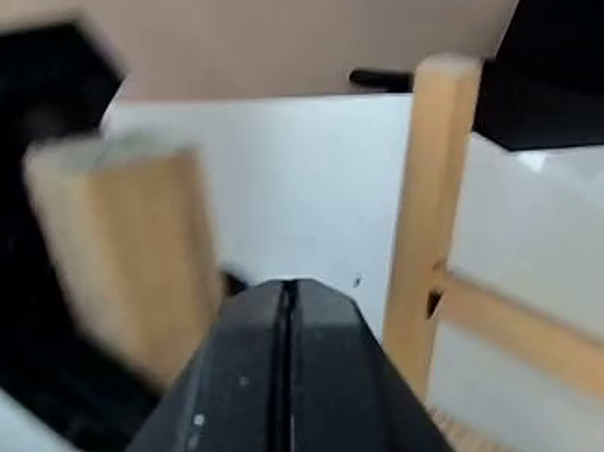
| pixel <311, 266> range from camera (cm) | 50.2 |
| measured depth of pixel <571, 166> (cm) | 78.3 |
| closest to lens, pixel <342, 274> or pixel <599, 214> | pixel <342, 274> |
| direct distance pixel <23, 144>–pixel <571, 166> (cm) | 77.0 |
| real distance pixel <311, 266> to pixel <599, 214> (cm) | 37.9 |
